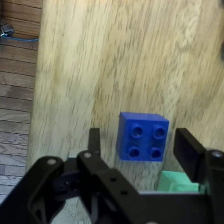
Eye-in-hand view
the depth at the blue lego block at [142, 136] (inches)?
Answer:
6.4
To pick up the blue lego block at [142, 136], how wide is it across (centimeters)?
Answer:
3.5
